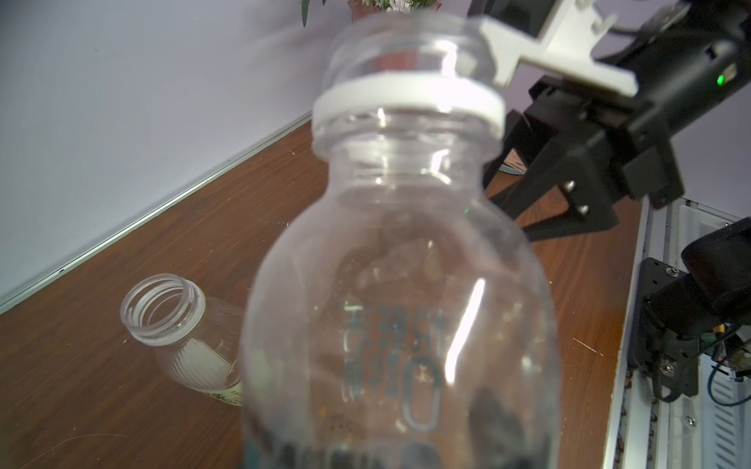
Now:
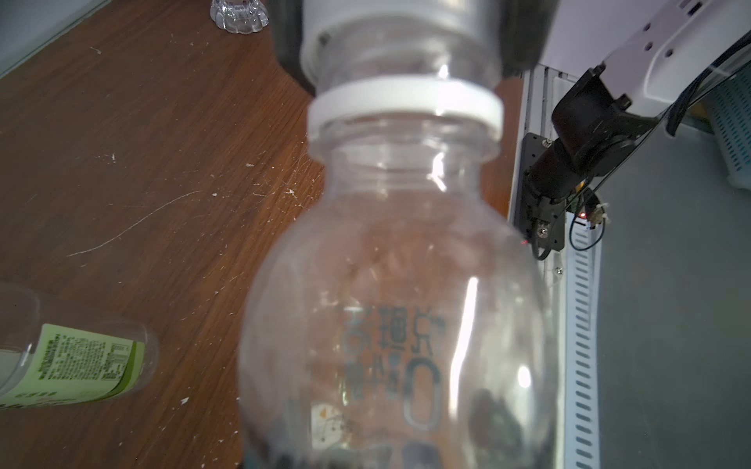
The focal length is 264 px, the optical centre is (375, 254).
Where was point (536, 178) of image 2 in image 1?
[659, 308]
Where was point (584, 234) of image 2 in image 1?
[726, 385]
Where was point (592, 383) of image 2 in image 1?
out of view
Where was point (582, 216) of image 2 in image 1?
[721, 360]
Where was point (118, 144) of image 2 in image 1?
[292, 216]
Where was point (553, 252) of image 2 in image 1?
[683, 397]
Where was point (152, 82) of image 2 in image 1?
[320, 176]
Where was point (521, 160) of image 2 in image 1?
[639, 285]
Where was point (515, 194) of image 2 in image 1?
[631, 319]
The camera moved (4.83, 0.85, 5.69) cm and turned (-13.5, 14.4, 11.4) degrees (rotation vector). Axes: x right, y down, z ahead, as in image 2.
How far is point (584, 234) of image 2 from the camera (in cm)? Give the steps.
In image 1: (726, 385)
Lens distortion: small, but non-square pixels can throw off triangulation
Depth ≈ 38.6 cm
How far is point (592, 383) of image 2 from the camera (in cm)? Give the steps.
In image 1: out of view, so can't triangulate
Depth ≈ 30.8 cm
